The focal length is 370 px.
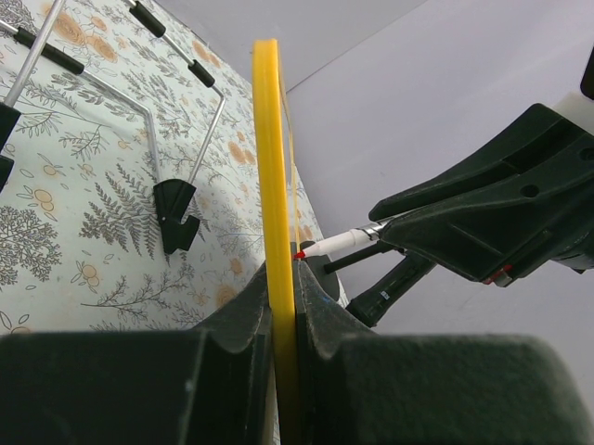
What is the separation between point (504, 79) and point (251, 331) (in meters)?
0.77

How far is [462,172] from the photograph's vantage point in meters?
0.21

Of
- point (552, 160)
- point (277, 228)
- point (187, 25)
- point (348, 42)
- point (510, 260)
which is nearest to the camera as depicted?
point (277, 228)

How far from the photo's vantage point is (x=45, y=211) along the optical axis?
0.800ft

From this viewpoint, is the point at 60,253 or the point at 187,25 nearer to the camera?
the point at 60,253

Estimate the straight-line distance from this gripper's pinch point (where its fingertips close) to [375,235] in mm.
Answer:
74

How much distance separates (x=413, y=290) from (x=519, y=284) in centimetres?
17.7

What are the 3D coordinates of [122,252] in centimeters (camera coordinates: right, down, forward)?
(-13.2, 2.1, 28.4)

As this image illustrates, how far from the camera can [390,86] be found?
769 millimetres

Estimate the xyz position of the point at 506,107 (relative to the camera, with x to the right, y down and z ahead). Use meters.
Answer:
(0.396, -0.217, 0.658)

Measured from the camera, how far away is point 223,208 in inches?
17.67

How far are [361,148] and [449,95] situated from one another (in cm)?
19.8

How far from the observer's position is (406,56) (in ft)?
2.49

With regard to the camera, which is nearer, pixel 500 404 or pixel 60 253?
pixel 500 404

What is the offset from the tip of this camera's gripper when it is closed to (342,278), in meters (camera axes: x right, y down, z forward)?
(0.113, 0.092, 0.612)

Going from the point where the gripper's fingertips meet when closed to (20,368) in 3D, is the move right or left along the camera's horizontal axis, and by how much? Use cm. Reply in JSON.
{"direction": "left", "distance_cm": 2.2}

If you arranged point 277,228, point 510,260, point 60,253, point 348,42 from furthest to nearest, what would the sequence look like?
1. point 348,42
2. point 60,253
3. point 510,260
4. point 277,228

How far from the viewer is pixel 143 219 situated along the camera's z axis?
1.054 ft

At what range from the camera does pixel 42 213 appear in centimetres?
24.2

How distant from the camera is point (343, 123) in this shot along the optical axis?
2.649 feet

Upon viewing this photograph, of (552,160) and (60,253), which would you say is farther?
(60,253)

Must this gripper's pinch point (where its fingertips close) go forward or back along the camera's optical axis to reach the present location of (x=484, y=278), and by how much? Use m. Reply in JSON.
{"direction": "forward", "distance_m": 0.076}

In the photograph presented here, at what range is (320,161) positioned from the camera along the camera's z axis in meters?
0.82

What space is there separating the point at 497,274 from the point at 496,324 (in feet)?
1.58

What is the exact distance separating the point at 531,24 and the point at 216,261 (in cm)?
71.1

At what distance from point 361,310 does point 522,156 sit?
33.4 centimetres

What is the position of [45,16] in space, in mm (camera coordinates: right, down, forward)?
(-222, -190, 326)
